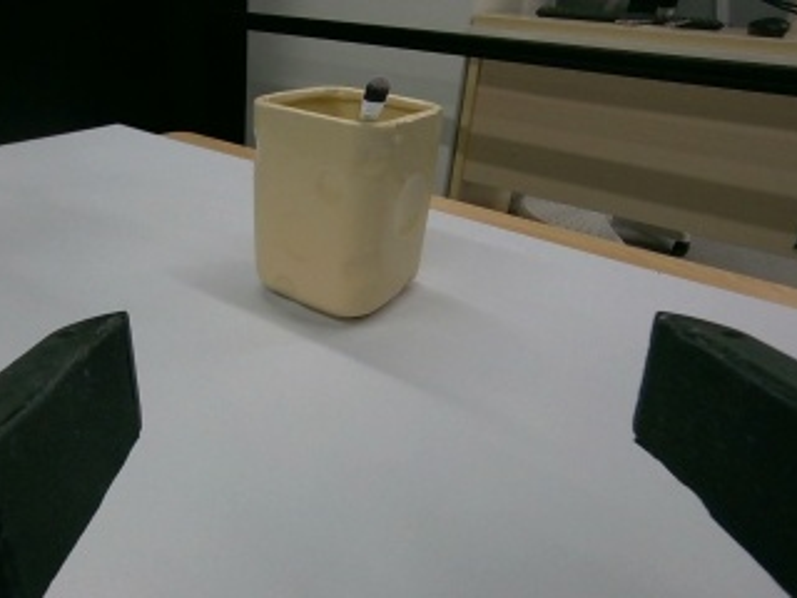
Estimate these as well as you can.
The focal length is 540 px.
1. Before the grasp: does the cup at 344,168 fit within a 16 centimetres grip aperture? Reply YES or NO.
YES
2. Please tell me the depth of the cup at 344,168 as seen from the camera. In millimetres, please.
Close to 255 millimetres.
